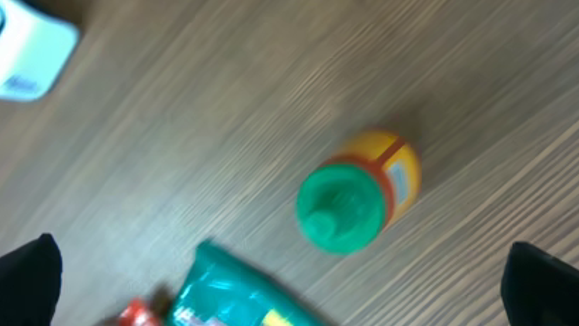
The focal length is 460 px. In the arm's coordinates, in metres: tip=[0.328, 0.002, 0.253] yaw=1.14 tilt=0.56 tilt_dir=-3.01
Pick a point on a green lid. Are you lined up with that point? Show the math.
Green lid: at (340, 196)
Spot straight below the gripper: (374, 175)
Error right in the picture ≈ -0.015 m
Error up in the picture ≈ -0.010 m
Picture right, in the arm's axes = (cos(yaw), sin(yaw)) = (cos(1.14), sin(1.14)) = (0.418, 0.909)
Picture up, in the arm's axes = (-sin(yaw), cos(yaw)) = (-0.909, 0.418)
Move = error right · picture right + error up · picture up = -0.015 · (0.418, 0.909) + (-0.010) · (-0.909, 0.418) = (0.003, -0.018) m
New position = tip + move = (0.328, 0.002) + (0.003, -0.018) = (0.331, -0.016) m
Distance to move = √(0.003² + (-0.018)²) = 0.018 m
Lined up (within 0.02 m)? 0.018 < 0.02, so yes
